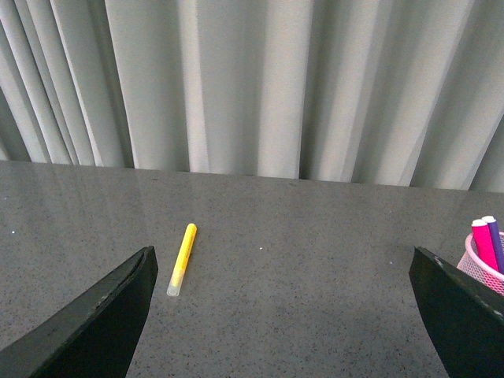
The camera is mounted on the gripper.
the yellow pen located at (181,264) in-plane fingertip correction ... Left by 4 inches / down by 9 inches
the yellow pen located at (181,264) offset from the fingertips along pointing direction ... 10 inches
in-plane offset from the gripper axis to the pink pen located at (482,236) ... Right by 10 inches / down by 6 inches
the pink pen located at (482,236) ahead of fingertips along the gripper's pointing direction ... 8 inches
